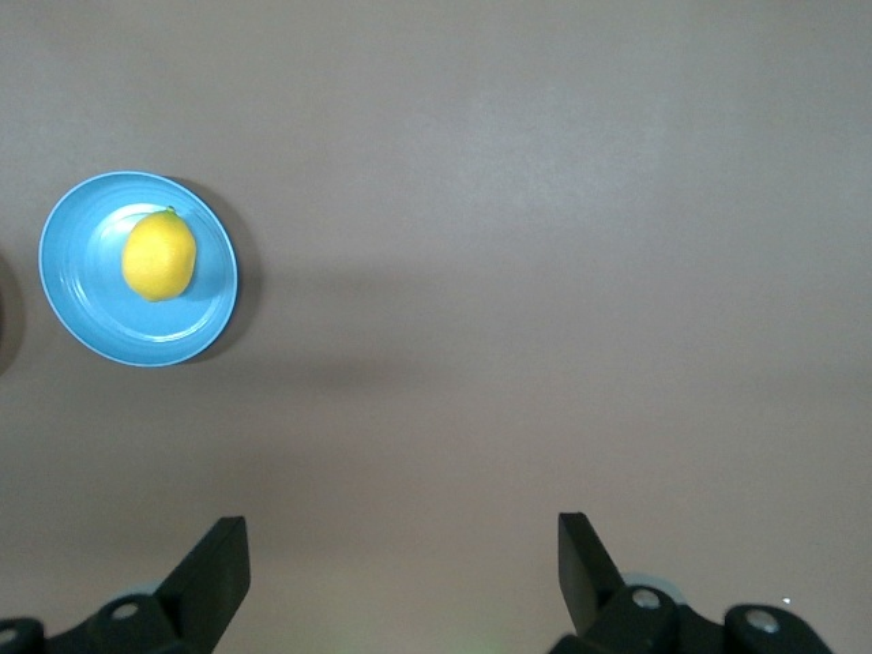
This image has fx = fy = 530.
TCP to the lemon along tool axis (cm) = 33.9
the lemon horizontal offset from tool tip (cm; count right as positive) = -24.5
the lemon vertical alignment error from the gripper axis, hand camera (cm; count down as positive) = -9.0
